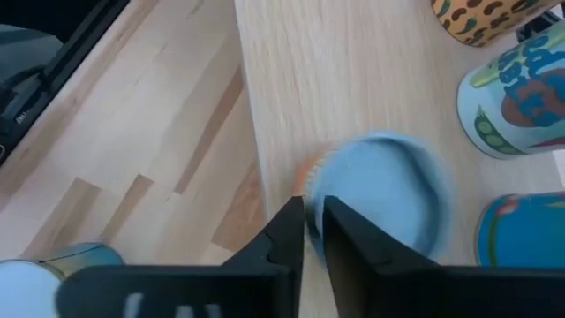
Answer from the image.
1. gripper axis vs the spot @ column 308, row 180: inside 2 cm? (yes/no)
yes
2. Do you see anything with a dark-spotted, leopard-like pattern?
Yes, there is an orange item with dark spots near the top right.
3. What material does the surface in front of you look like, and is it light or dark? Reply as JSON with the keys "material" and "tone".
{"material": "wood", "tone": "light"}
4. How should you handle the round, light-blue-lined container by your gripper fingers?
Grip its rim gently but firmly and keep it upright, so that it doesn't slip or knock into anything nearby.
